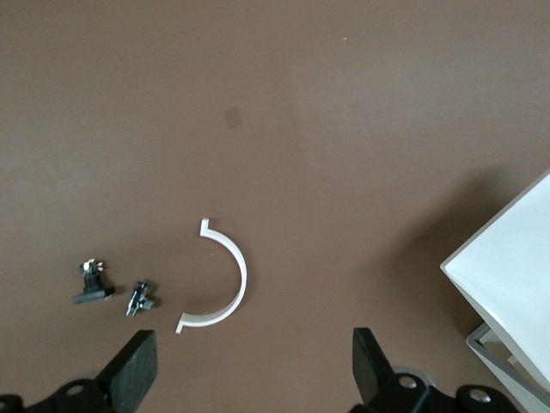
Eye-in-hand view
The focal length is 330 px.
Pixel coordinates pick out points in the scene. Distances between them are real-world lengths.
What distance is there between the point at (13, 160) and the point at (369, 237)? roughly 0.584 m
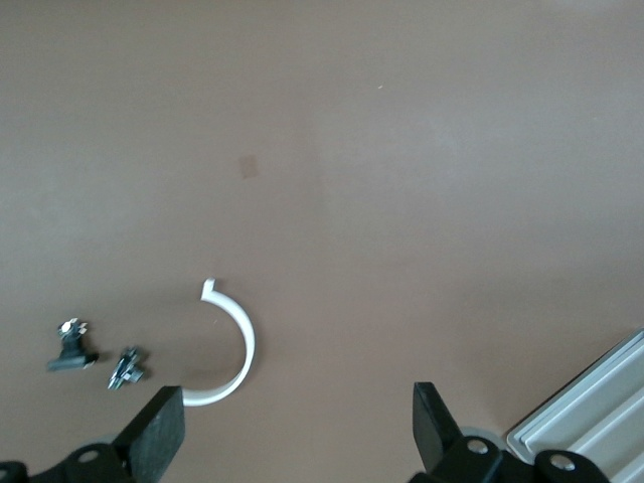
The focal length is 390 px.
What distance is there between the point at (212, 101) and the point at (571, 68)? roughly 0.514 m
